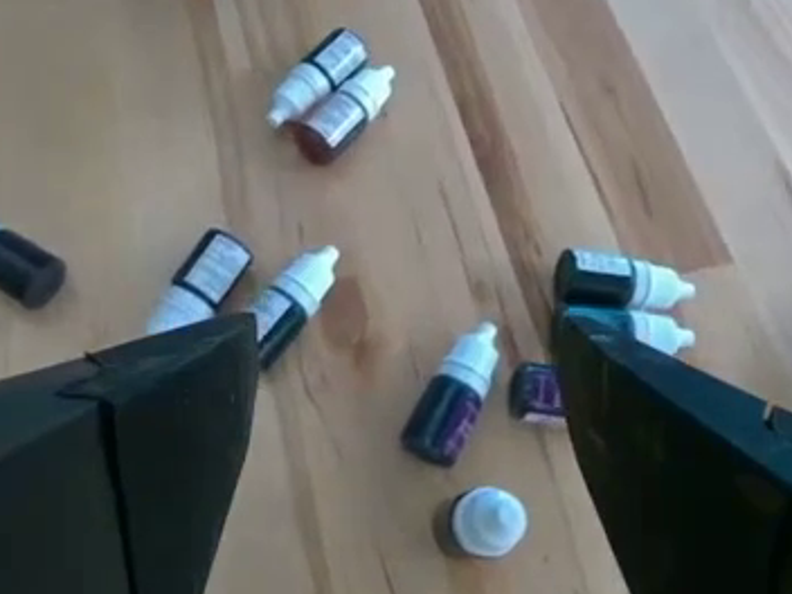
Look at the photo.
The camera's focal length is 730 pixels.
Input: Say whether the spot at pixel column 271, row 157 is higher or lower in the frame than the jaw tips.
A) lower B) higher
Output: B) higher
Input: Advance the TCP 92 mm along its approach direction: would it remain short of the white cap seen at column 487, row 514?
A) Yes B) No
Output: B) No
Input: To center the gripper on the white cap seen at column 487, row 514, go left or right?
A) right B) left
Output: A) right
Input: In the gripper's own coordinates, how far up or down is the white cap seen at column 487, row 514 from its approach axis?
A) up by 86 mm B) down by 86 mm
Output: B) down by 86 mm
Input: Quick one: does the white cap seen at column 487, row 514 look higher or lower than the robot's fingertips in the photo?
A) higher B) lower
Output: B) lower
